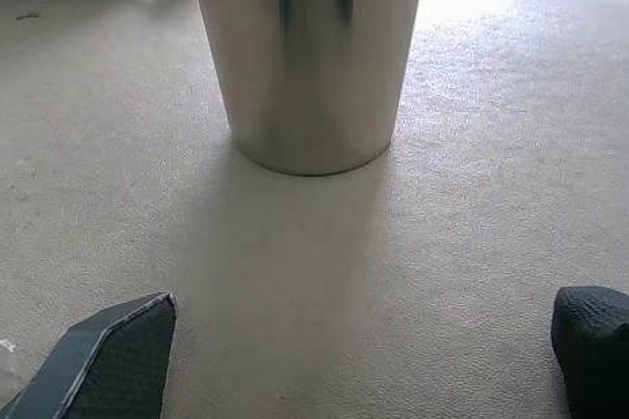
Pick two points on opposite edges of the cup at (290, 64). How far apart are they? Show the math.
True size ≈ 4.6 cm
Edges: (214, 64), (406, 64)
Apparent size = 406 − 214 = 192 px
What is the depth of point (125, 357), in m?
0.075
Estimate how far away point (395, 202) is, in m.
0.131
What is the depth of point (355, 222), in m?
0.127
